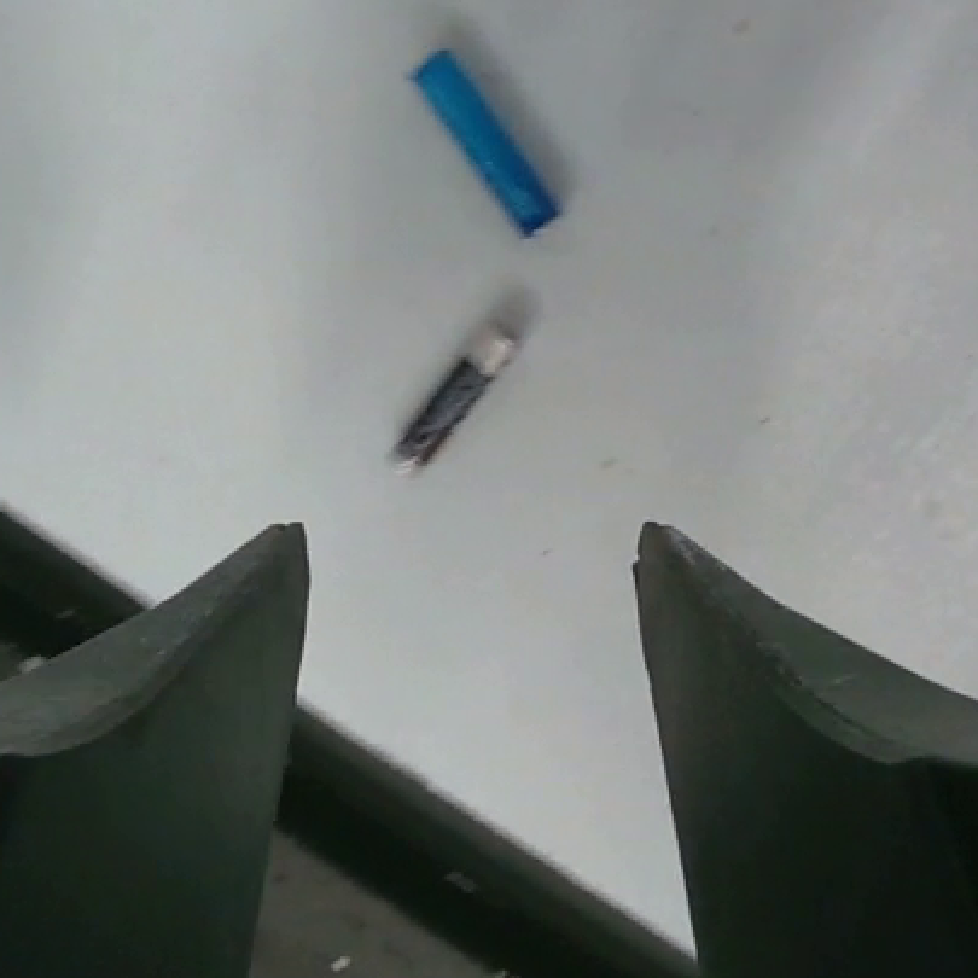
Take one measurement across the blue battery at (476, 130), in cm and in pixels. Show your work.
Physical span ≈ 4.3 cm
Endpoints: (427, 58), (542, 225)
Span in the image = √((542 - 427)² + (225 - 58)²) = 203 px
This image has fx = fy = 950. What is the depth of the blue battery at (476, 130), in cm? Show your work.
Depth = focal length × physical span / span in the image = 950 × 4.3 / 203 = 20.1 cm
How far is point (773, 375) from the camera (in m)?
0.20
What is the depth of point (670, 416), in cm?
21.2
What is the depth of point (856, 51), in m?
0.18
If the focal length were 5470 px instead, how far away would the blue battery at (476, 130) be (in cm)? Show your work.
Depth = focal length × physical span / span in the image = 5470 × 4.3 / 203 = 115.9 cm
